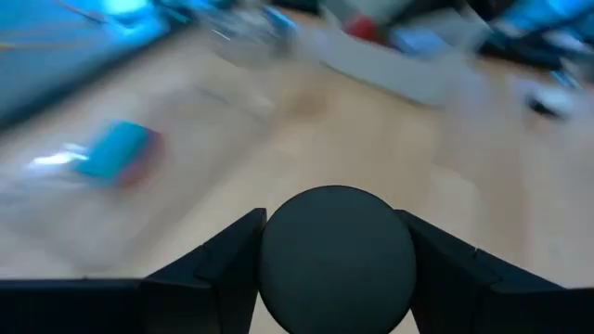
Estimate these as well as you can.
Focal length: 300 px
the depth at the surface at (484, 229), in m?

0.274

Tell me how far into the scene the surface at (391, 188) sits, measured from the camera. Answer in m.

0.301

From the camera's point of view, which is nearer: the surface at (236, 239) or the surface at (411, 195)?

surface at (236, 239)

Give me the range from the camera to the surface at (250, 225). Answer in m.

0.089

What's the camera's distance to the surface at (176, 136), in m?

0.335

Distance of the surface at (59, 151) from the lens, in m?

0.311

